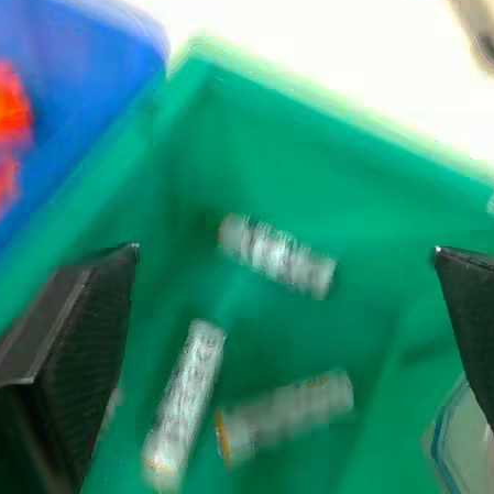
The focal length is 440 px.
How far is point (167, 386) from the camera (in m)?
0.170
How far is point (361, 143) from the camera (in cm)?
12.9
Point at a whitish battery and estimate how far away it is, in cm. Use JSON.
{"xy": [265, 249], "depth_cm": 18.8}
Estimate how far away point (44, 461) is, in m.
0.060
